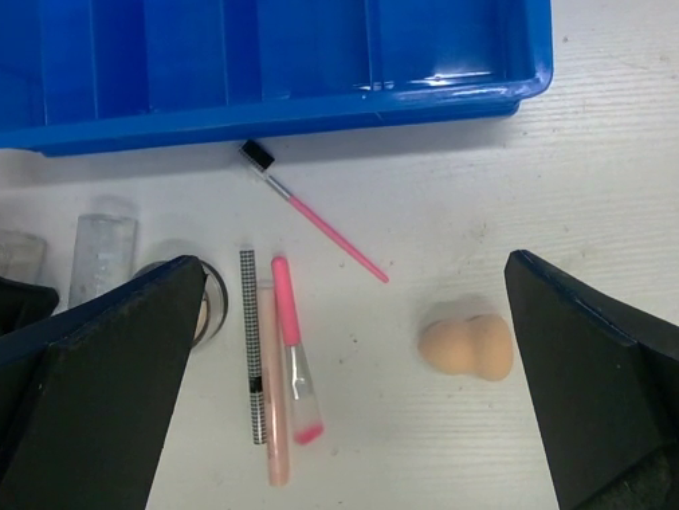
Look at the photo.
Of the blue tray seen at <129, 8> and the thin pink brush seen at <254, 153>, the one with less distance to the fingertips is the thin pink brush.
